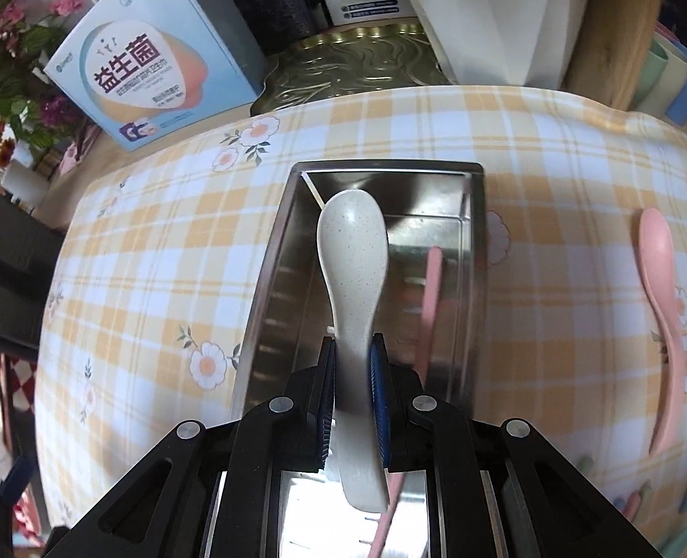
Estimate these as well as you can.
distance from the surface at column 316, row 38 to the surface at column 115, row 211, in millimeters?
346mm
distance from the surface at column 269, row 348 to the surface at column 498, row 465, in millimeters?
104mm
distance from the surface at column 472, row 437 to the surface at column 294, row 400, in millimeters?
51mm
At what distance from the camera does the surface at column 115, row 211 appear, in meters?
0.269m
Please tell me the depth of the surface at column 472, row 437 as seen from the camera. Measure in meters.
0.065m
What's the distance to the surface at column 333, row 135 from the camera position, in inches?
8.1in
